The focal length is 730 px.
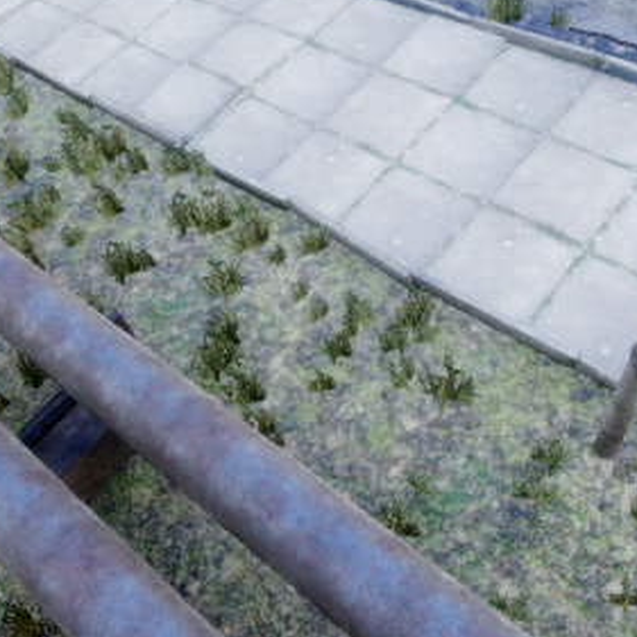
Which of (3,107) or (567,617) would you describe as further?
(3,107)

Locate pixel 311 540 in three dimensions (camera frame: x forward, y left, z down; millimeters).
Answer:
(3892, 40, 1216)

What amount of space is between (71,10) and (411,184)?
18.3ft

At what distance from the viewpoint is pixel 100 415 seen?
15.6 ft

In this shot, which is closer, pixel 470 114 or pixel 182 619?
pixel 182 619

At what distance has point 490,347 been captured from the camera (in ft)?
19.2

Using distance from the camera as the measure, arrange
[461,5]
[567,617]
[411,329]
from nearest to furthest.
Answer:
1. [567,617]
2. [411,329]
3. [461,5]

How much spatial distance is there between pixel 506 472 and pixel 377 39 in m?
5.18

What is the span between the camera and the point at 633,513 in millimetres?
4923

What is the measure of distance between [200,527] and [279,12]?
6225mm

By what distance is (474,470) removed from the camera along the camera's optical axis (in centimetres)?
530

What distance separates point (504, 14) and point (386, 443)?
5.00 metres

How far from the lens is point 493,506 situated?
5134 mm

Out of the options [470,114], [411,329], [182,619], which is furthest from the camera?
[470,114]

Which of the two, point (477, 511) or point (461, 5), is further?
point (461, 5)

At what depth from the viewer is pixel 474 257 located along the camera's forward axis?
6363 millimetres

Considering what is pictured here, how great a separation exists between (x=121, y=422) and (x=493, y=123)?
471 centimetres

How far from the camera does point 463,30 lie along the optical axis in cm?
797

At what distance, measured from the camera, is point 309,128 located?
759 cm

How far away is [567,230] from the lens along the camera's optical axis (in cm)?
633

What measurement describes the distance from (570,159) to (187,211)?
356 cm

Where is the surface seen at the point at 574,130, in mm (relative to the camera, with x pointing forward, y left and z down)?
(7002, -2406, -1754)

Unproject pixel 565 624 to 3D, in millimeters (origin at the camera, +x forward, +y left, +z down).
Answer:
(4643, -1588, 1983)
